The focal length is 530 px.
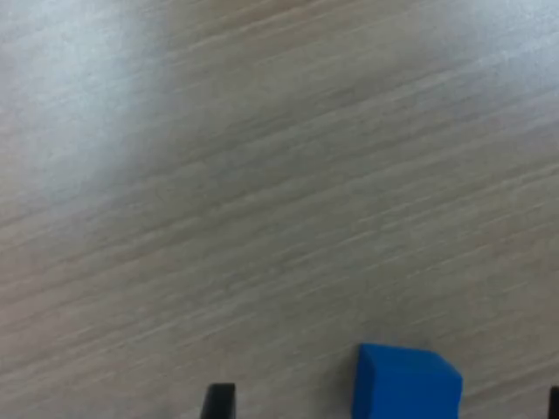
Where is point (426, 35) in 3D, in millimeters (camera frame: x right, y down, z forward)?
(50, -59, 181)

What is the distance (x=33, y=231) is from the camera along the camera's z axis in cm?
17.6

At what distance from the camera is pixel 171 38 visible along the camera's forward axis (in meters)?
0.178

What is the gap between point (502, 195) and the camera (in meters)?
0.181

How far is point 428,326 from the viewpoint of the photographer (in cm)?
18.1

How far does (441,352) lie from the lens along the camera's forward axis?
0.181m

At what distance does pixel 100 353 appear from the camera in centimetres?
17.7

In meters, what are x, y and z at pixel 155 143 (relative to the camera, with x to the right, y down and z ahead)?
(-0.041, -0.022, 0.178)

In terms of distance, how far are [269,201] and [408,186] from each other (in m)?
0.047

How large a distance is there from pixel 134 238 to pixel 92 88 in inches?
2.02

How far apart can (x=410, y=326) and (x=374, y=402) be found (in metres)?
0.036

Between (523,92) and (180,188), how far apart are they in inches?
4.71

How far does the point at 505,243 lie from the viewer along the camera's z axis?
0.595 ft

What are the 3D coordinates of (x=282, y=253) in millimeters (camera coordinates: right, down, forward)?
(1, 14, 179)

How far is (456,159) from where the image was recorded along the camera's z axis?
0.181m

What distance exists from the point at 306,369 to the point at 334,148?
75mm

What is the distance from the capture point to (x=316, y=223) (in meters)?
0.179

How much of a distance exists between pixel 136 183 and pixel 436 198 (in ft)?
0.329
